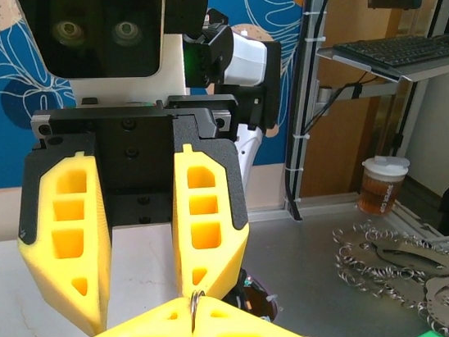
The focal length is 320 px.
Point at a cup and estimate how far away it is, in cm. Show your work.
Position in the image: (386, 172)
Endpoints: (379, 215), (387, 157)
Size in pixels = √((387 - 379)² + (215 - 157)²) = 59 px
Actual size ≈ 14.4 cm
Depth = focal length · actual size / size in pixels = 320 · 14.4 / 59 = 78.1 cm
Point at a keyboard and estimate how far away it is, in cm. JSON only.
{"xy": [395, 52], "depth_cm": 60.6}
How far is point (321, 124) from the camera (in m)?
0.969
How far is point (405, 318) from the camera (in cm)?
53.7
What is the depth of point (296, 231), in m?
0.760
